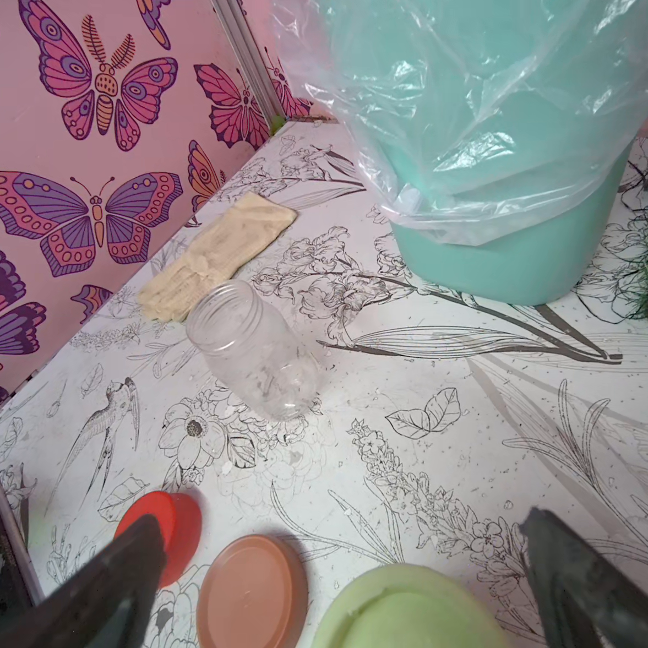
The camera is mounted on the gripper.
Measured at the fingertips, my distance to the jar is 21.4 cm.
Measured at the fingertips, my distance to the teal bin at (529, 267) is 27.4 cm.
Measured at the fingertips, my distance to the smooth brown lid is 23.3 cm.
